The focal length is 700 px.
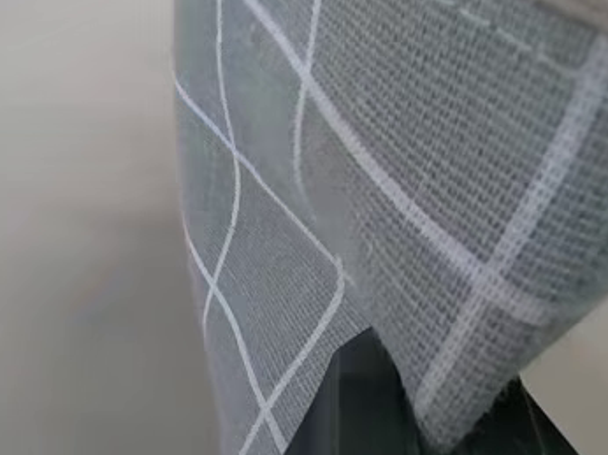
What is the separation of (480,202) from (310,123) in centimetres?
4.4

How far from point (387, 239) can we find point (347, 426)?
2.2 centimetres

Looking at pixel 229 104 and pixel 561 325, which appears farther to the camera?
pixel 229 104

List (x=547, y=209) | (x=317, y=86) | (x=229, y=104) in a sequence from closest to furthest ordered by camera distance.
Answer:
(x=547, y=209), (x=317, y=86), (x=229, y=104)

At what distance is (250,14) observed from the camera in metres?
0.12

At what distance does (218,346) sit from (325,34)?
0.264 ft

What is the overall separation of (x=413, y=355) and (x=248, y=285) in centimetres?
7.2

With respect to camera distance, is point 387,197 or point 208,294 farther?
point 208,294

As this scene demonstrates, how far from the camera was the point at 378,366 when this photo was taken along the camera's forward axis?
0.07 meters

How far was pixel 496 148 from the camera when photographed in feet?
0.21

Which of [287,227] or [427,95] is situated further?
[287,227]

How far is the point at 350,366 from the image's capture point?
7.2 cm

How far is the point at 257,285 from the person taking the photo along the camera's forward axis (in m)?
0.13

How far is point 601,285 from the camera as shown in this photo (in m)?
0.06

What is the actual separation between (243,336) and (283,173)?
0.04 meters

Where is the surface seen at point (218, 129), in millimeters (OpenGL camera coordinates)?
(-17, 20, -148)

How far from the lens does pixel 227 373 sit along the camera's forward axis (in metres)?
0.14

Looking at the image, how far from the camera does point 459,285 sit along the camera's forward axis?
6.5 centimetres

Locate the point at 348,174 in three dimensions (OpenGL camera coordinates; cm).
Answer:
(0.6, 0.7, -8.9)

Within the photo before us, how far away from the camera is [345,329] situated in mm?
94

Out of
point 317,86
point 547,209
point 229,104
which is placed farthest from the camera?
point 229,104

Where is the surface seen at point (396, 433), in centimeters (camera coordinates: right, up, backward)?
(0.8, -1.9, -6.3)

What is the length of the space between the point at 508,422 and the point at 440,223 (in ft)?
0.07
